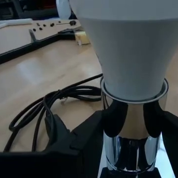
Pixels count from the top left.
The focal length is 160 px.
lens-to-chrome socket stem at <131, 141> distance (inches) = 4
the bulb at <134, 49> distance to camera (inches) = 2
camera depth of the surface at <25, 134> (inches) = 8
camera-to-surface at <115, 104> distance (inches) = 3
